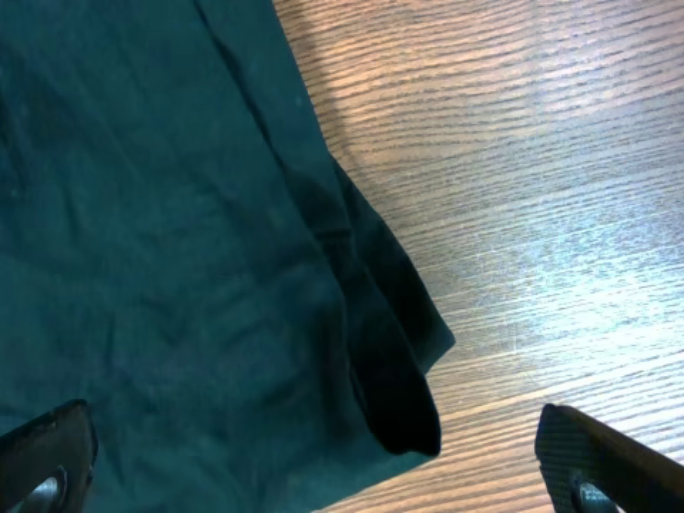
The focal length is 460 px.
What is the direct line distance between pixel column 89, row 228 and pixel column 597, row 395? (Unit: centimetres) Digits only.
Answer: 23.9
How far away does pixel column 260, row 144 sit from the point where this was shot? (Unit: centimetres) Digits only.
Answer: 17.0
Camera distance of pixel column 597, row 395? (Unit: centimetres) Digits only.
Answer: 22.4
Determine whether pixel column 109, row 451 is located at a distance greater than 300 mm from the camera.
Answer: no
